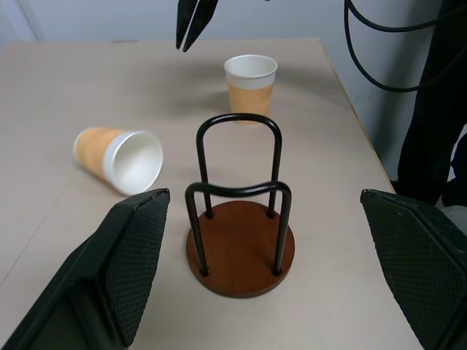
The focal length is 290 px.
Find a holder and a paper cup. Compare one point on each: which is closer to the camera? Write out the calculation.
Holder: pixel (241, 243), depth: about 26.3 cm
Paper cup: pixel (133, 162), depth: about 33.4 cm
Compare the depths: 26.3 < 33.4
Closer to the camera: holder
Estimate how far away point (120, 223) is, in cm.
7.0
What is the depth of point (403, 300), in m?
0.078
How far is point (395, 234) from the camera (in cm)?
8.2
